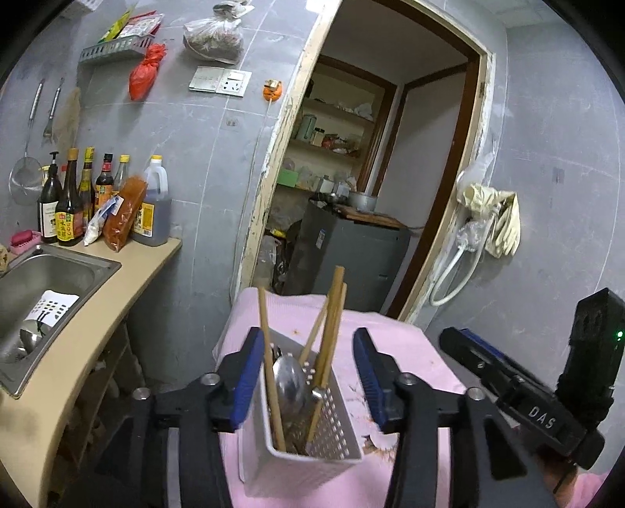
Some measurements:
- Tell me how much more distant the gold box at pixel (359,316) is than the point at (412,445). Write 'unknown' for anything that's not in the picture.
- unknown
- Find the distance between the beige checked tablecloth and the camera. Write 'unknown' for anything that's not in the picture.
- unknown
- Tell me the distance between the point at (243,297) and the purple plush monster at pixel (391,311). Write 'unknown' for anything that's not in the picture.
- unknown
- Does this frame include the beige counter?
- Yes.
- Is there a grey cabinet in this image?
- Yes.
